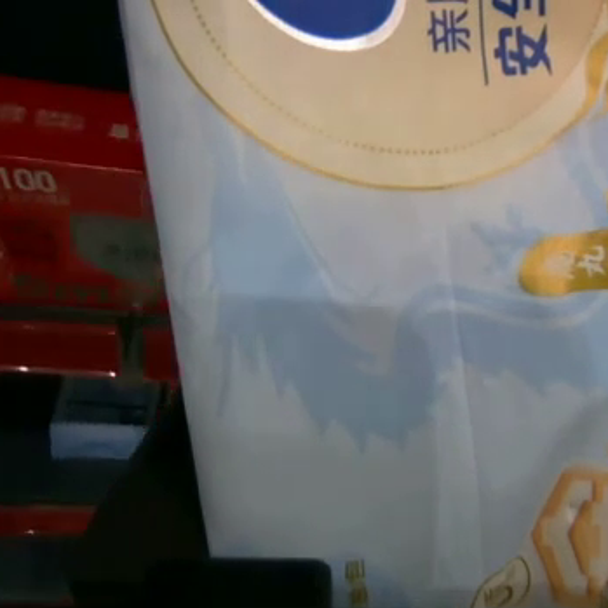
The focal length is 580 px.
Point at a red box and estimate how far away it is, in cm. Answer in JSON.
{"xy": [35, 141], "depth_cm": 27.4}
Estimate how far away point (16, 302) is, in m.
0.342
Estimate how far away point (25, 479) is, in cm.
67.2
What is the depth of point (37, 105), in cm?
28.7
